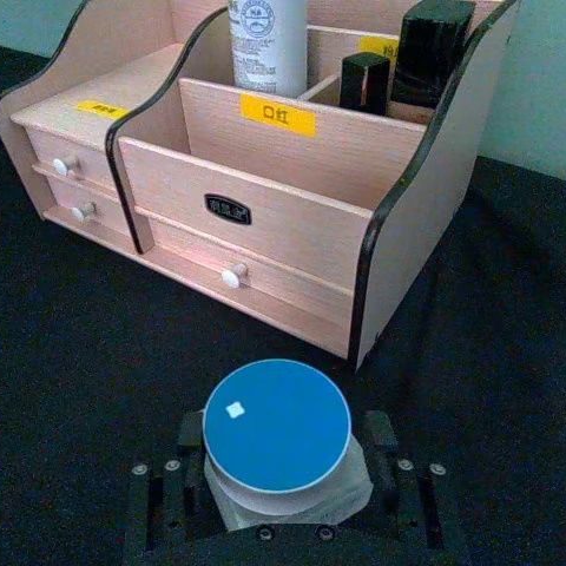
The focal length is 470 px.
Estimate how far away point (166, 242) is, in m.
0.313
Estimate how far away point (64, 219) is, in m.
0.356
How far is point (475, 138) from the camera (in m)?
0.301
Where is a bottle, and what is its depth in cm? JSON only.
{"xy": [270, 41], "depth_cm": 25.3}
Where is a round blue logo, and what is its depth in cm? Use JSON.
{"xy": [257, 17], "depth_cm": 24.5}
